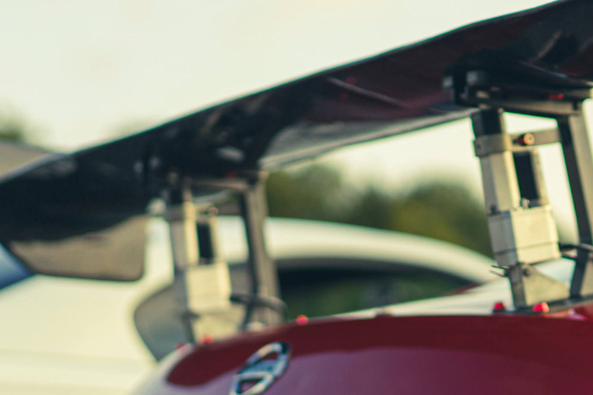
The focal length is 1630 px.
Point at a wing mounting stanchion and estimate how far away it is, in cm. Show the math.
Location: (528, 191)
Endpoints: (486, 73), (576, 301)
Size in the image = √((576 − 486)² + (301 − 73)²) = 245 px
Real size ≈ 27.8 cm
Distance = focal length × real size / size in the image = 1630 × 27.8 / 245 = 185.0 cm
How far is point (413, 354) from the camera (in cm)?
172.6
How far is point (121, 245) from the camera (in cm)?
249.6
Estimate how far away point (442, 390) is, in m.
1.667
